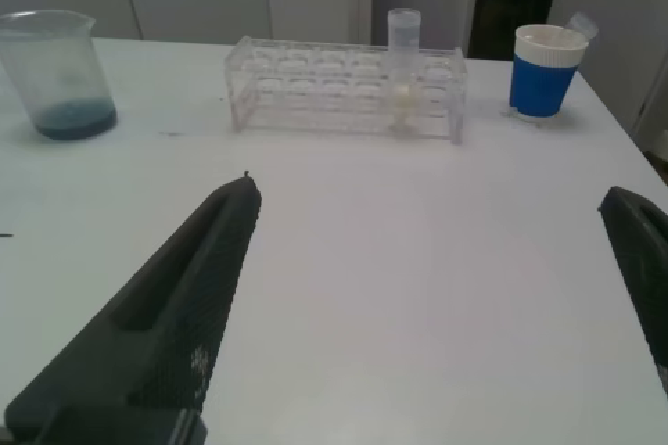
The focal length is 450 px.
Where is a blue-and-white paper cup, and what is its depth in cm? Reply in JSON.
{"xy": [552, 46], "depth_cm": 49.7}
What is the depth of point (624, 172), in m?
0.447
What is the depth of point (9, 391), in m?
0.252
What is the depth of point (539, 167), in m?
0.449
